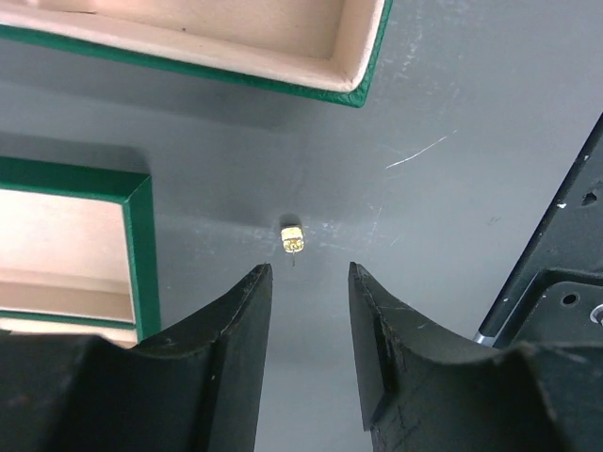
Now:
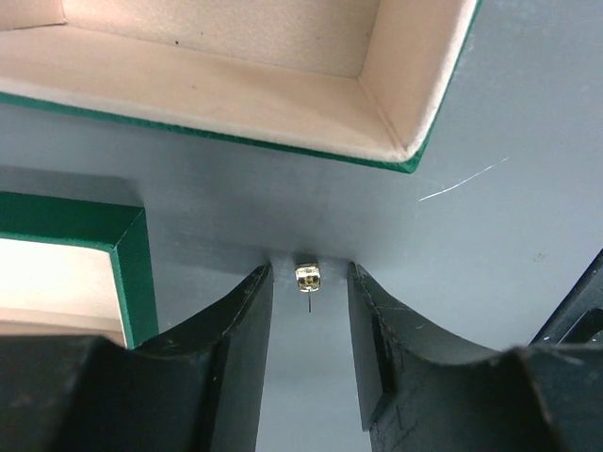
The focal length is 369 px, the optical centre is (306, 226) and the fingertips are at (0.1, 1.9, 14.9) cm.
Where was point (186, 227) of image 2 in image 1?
[186, 193]
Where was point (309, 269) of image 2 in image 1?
[293, 231]
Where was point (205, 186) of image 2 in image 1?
[204, 155]
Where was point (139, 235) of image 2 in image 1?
[146, 198]
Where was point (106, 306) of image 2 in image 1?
[115, 268]
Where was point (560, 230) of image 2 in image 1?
[507, 195]
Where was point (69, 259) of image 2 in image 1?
[81, 219]
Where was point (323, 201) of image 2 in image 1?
[304, 167]
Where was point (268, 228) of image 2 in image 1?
[258, 193]
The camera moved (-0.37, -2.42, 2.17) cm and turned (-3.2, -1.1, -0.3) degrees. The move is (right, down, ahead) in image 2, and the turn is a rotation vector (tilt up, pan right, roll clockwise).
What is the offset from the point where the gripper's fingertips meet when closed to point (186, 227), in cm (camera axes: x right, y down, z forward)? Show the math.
In image 1: (186, 193)
Lens distortion: small
With the camera's turn undone = (186, 193) rotated by (3.2, 1.1, 0.3) degrees = (193, 172)
Parallax in y = 172 - 227 = -55 px
Pixels from centre = 172 - 226 = -54 px
Depth = (focal length * move down - pixels from centre * move ahead) / parallax = (369 * (-2.42) - (-54) * 2.17) / (-55) = (-892.98 - (-117.18)) / (-55) = -775.8 / (-55) = 14.1 cm
Right of the camera = (x - centre x) * depth / focal length = (186 - 306) * 14.1 / 369 = -4.6 cm
Down from the camera = (y - centre y) * depth / focal length = (227 - 226) * 14.1 / 369 = 0.0 cm
Offset = (right, down, depth) - fingertips = (-4.6, 0.0, 14.1) - (0.1, 1.9, 14.9) = (-4.7, -1.9, -0.8) cm
If I closed now, would that point be between the fingertips? no
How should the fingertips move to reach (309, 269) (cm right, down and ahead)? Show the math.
In image 1: (293, 231)
Lens distortion: small
With the camera's turn undone = (293, 231) rotated by (3.2, 1.1, 0.3) degrees = (300, 210)
Parallax in y = 210 - 269 = -59 px
Pixels from centre = 210 - 226 = -16 px
Depth = (focal length * move down - pixels from centre * move ahead) / parallax = (369 * (-2.42) - (-16) * 2.17) / (-59) = (-892.98 - (-34.72)) / (-59) = -858.26 / (-59) = 14.5 cm
Right of the camera = (x - centre x) * depth / focal length = (309 - 306) * 14.5 / 369 = 0.1 cm
Down from the camera = (y - centre y) * depth / focal length = (269 - 226) * 14.5 / 369 = 1.7 cm
Offset = (right, down, depth) - fingertips = (0.1, 1.7, 14.5) - (0.1, 1.9, 14.9) = (0.0, -0.2, -0.4) cm
If I closed now, would that point be between the fingertips? yes
